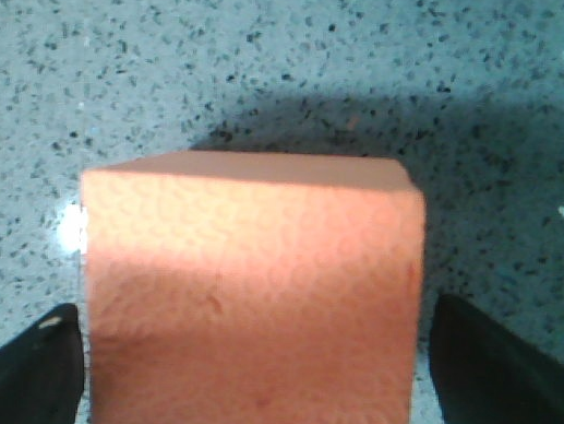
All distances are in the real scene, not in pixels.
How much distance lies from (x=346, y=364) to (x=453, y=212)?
0.069 m

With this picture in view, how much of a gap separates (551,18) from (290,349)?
0.106m

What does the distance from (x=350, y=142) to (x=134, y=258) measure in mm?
74

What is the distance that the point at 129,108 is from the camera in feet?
0.502

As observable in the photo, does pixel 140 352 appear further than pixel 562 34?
No

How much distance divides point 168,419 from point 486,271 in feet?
0.305

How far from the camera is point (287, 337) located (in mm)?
93

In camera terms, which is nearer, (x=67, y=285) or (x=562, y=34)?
(x=562, y=34)

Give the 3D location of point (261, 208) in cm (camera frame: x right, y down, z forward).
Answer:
(-0.3, -0.1, 9.0)

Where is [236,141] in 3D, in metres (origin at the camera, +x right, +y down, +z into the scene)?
(-0.013, -0.020, 0.151)

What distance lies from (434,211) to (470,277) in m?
0.020

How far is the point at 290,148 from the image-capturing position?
149 mm

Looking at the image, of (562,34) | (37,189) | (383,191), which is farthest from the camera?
(37,189)

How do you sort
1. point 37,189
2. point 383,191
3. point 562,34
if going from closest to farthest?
1. point 383,191
2. point 562,34
3. point 37,189

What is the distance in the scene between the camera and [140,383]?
0.323 feet

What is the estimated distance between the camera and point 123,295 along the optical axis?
96mm

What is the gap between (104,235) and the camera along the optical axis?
9.5 centimetres

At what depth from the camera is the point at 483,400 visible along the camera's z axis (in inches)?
3.74

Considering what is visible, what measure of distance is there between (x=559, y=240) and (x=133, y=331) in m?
0.111

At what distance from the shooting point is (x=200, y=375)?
0.317 feet

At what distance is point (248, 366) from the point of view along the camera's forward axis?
0.095m

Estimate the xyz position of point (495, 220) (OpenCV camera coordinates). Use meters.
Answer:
(0.056, 0.002, 0.146)
